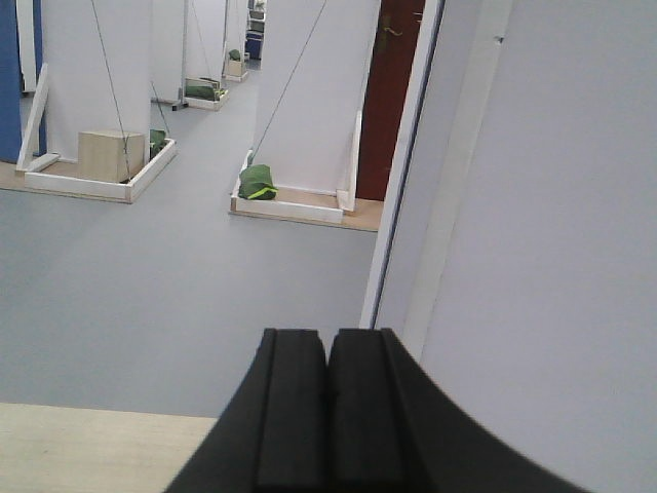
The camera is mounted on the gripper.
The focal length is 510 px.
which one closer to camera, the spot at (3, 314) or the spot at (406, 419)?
The spot at (406, 419).
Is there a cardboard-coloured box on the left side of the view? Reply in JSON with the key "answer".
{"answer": "yes"}
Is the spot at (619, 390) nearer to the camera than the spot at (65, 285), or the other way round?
The spot at (619, 390).
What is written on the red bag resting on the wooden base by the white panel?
The bag is green, with no visible writing.
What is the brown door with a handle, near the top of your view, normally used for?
Entering or leaving a room
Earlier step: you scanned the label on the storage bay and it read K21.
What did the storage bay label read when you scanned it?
The storage bay label read K21.
